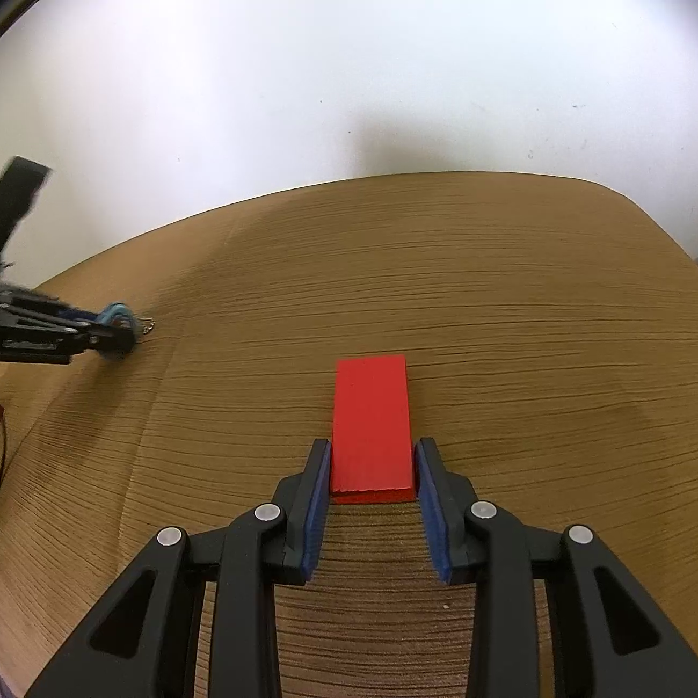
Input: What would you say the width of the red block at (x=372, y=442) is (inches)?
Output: 1.2 inches
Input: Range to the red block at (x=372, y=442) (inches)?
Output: About 4.9 inches from the camera.
